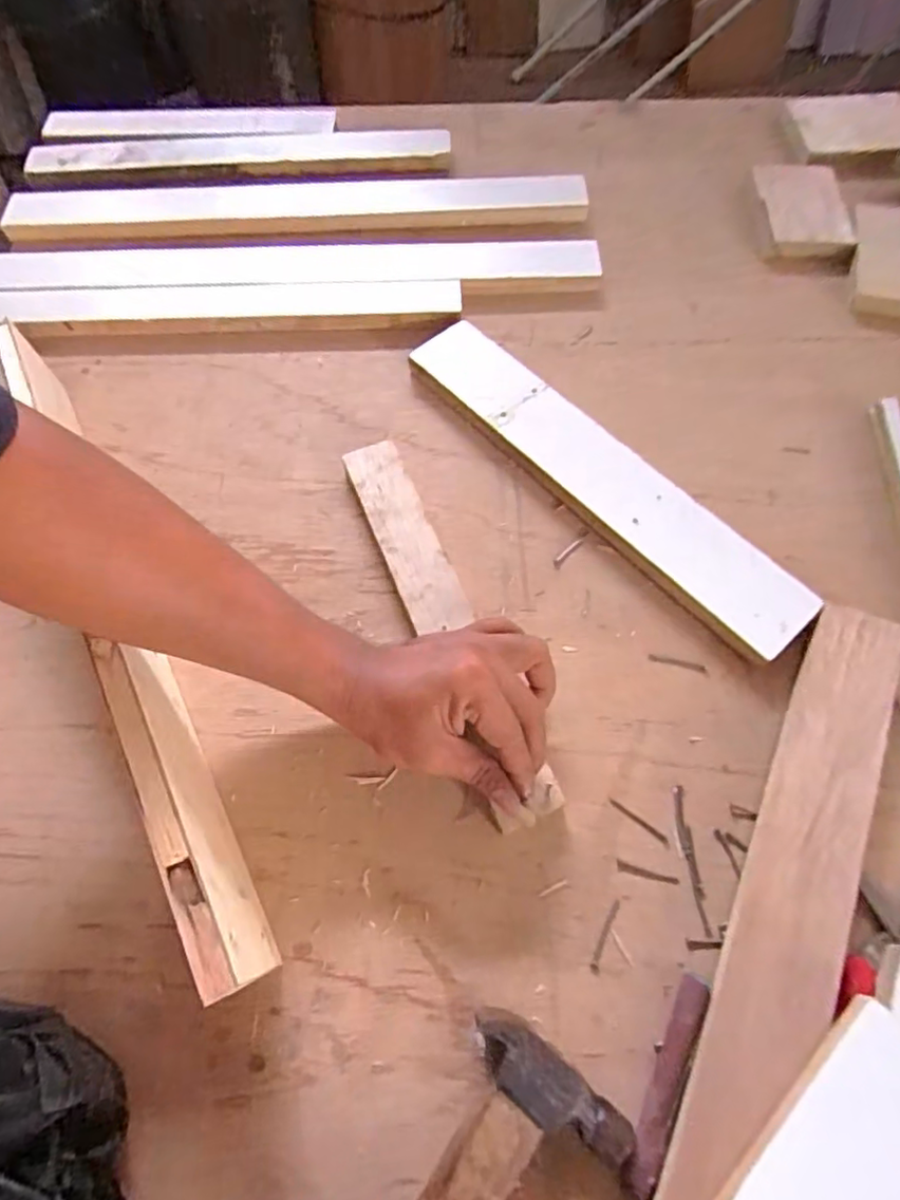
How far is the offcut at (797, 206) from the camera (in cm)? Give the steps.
Opposite edges: (755, 213), (849, 213)
Actual size ~ 9.1 cm
Apparent size = 849 - 755 = 94 px
Focal length ~ 630 px
Distance from the camera = focal length * actual size / apparent size = 630 * 9.1 / 94 = 61.0 cm
